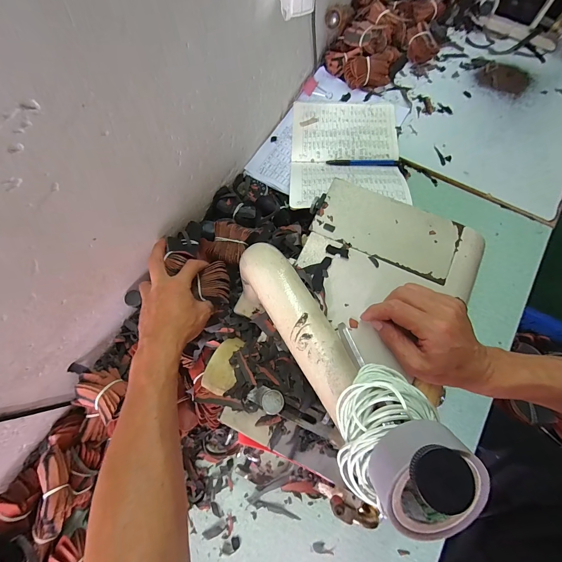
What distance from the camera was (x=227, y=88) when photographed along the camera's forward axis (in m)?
0.409

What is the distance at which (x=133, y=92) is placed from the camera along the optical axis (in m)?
0.284

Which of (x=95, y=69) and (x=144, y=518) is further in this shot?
(x=95, y=69)

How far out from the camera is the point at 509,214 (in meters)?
0.541

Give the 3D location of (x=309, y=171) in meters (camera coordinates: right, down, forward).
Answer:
(0.053, -0.203, 0.554)

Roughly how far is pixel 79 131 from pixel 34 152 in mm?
41

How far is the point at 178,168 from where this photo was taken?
15.87 inches

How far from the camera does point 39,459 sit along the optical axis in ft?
1.333

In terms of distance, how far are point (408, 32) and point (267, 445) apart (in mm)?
813

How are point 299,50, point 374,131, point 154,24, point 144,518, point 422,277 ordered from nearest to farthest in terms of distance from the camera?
1. point 144,518
2. point 154,24
3. point 422,277
4. point 299,50
5. point 374,131

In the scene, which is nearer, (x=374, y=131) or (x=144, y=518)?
(x=144, y=518)

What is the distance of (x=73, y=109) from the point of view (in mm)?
244

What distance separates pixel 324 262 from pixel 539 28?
73.8 centimetres

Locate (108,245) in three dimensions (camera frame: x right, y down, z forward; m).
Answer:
(-0.206, -0.042, 0.357)

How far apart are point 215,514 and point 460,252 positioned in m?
0.485

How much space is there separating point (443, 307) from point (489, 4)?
73.7cm

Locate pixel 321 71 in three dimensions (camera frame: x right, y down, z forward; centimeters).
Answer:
(8.4, -43.8, 62.5)

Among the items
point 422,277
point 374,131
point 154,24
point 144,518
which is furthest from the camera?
point 374,131

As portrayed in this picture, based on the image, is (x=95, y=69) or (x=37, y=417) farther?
(x=37, y=417)

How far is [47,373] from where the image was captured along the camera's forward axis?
1.212 ft

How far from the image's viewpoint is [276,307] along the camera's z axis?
25.1 cm

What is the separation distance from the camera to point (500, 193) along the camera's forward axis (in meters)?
0.573

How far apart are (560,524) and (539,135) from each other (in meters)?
0.631
